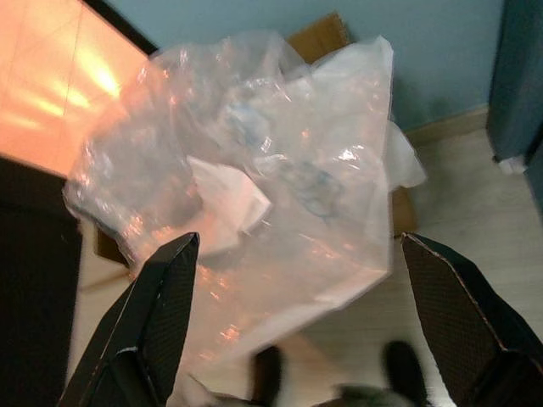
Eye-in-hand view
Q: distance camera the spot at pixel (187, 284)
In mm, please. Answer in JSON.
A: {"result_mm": 100}
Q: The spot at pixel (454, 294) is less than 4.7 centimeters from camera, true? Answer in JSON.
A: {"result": false}
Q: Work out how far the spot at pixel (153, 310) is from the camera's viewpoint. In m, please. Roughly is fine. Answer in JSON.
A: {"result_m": 0.07}
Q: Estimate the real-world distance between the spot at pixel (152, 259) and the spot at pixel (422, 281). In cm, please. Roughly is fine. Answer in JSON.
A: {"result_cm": 8}
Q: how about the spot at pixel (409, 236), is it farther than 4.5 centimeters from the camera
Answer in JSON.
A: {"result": true}
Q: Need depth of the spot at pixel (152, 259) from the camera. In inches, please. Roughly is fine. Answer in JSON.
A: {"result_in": 3}
